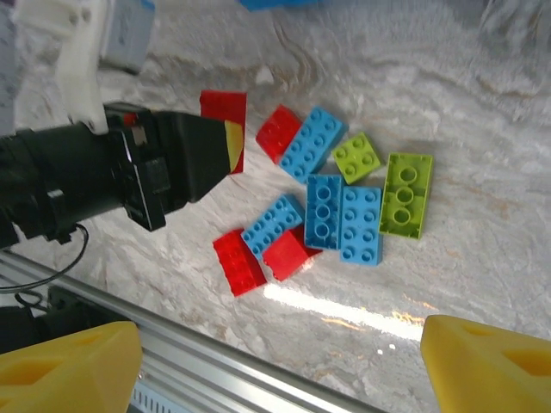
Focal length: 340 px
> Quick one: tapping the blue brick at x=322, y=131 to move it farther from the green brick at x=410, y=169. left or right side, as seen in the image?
Right
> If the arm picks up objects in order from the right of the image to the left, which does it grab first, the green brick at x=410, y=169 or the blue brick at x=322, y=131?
The green brick
